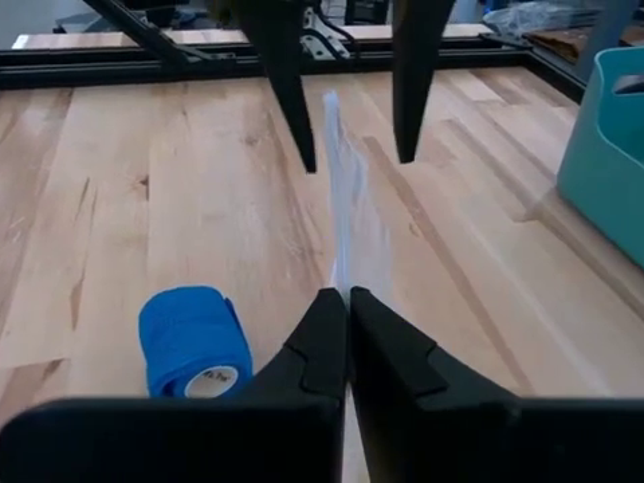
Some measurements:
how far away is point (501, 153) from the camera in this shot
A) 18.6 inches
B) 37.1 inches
A
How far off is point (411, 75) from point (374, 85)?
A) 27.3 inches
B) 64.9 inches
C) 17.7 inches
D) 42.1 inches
C
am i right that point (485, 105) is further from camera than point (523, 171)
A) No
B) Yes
B
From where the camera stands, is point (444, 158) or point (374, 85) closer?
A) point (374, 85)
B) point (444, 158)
B
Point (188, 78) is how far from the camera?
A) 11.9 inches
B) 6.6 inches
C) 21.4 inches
C
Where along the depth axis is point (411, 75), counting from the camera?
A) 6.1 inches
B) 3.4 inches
A
